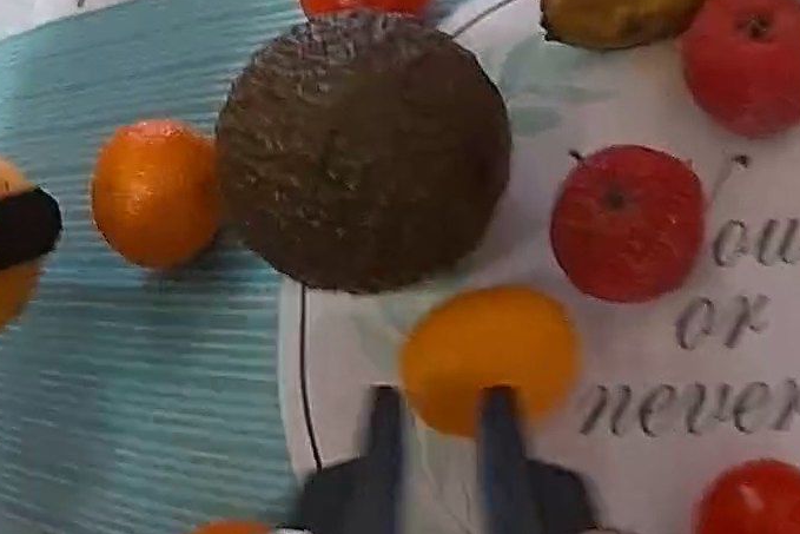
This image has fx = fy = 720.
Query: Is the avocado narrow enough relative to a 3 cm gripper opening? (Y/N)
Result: N.
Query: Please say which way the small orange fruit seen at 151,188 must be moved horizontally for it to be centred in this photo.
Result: Right.
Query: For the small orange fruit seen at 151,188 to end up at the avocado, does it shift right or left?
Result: Right.
